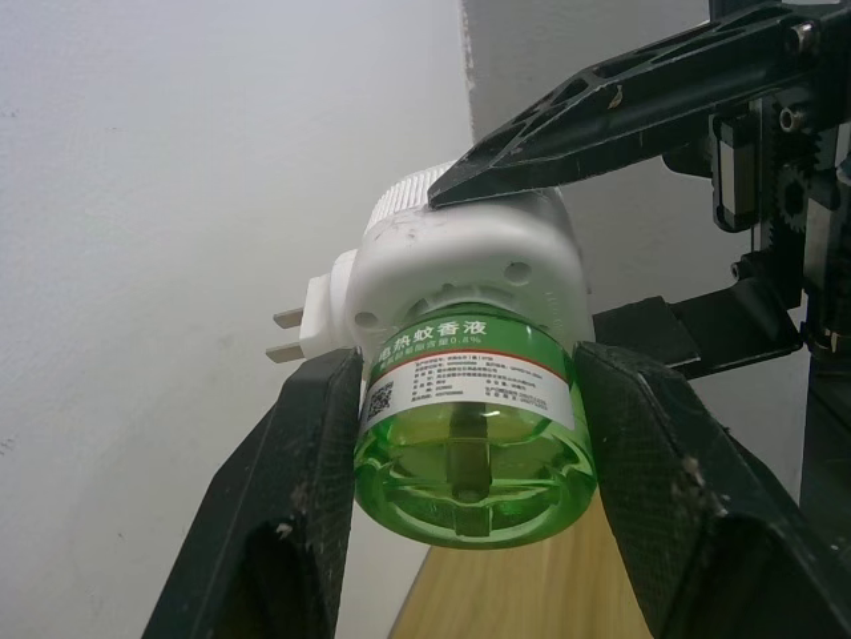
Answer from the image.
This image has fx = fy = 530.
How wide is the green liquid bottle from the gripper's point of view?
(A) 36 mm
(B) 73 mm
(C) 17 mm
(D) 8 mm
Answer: (A)
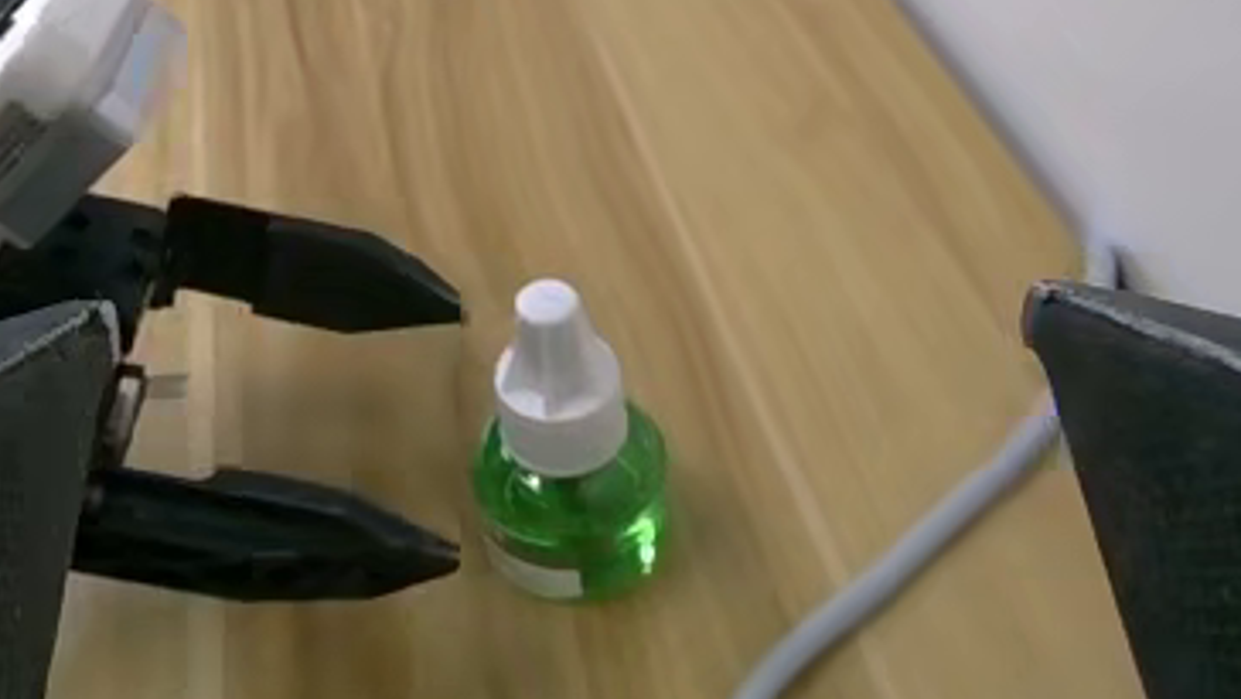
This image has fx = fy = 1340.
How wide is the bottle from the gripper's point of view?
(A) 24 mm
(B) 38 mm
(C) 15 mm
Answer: (B)
